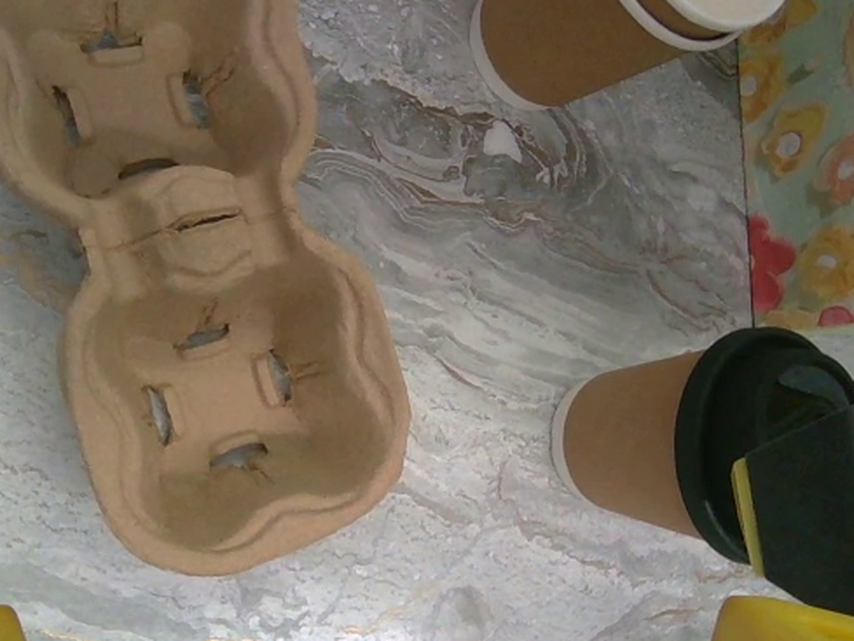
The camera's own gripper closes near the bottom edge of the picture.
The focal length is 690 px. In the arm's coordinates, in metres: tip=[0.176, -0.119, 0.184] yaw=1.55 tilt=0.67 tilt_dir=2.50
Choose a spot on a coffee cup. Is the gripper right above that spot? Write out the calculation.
Coffee cup: at (626, 460)
Where the gripper would land: (184, 528)
Error right in the image: about 0.167 m
Error up in the image: about 0.019 m
Image right, in the arm's axes = (cos(yaw), sin(yaw)) = (cos(1.55), sin(1.55)) = (0.021, 1.000)
Image up, in the arm's axes = (-sin(yaw), cos(yaw)) = (-1.000, 0.021)
Move = error right * image right + error up * image up = 0.167 * (0.021, 1.000) + 0.019 * (-1.000, 0.021) = (-0.015, 0.167) m
Goal = tip + move = (0.176, -0.119) + (-0.015, 0.167) = (0.161, 0.048) m
Length of the move = sqrt((-0.015)^2 + 0.167^2) = 0.168 m
Lined up (within 0.02 m)? 0.168 >= 0.02, so no
